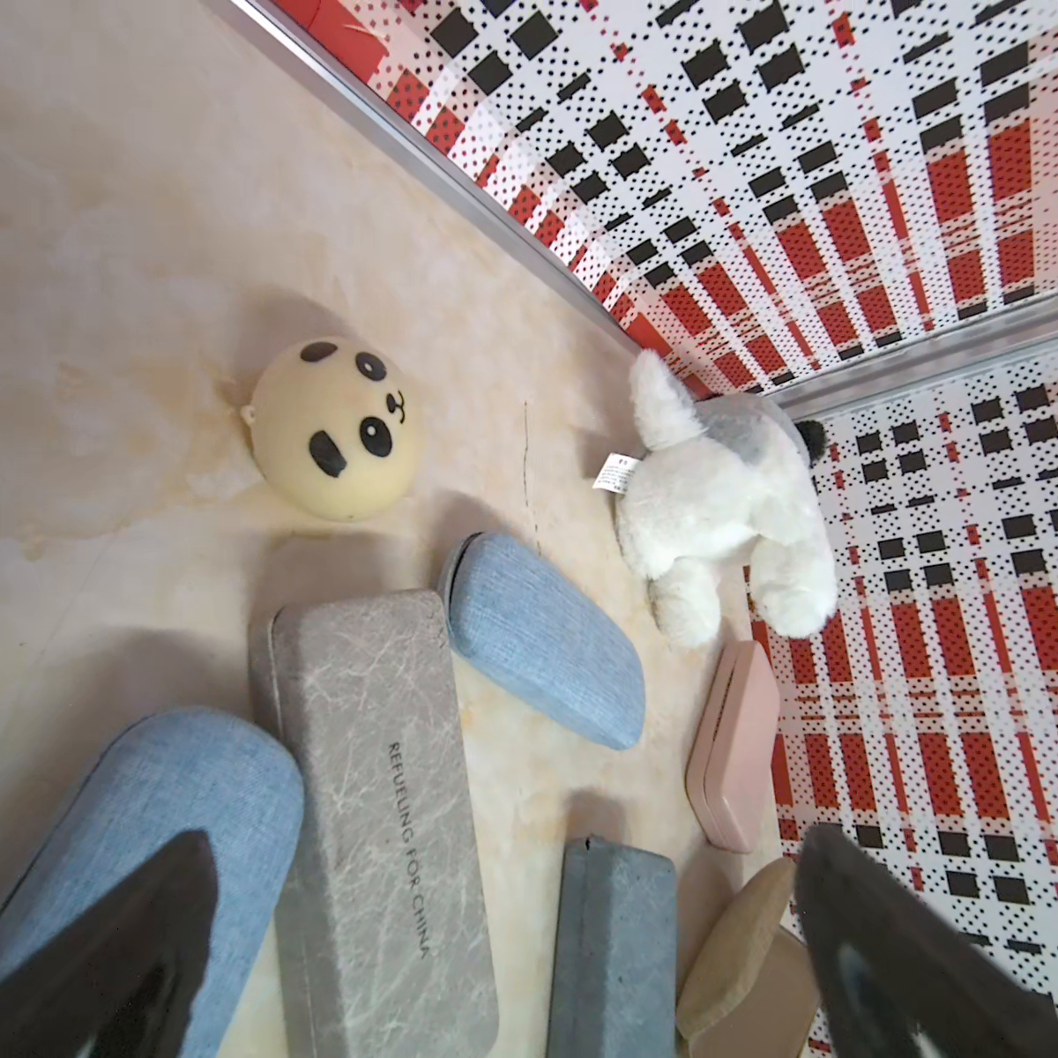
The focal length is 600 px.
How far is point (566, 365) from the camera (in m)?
0.425
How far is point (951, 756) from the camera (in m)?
0.550
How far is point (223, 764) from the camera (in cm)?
16.1
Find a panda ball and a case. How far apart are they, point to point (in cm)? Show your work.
Panda ball: at (332, 425), depth ≈ 21.0 cm
Case: at (742, 954), depth ≈ 36.0 cm
Gap across the image ≈ 34.4 cm
Depth gap = 36.0 - 21.0 = 15.0 cm
Straight-line distance = √(gap across the image² + depth gap²) = √(34.4² + 15.0²) = 37.5 cm
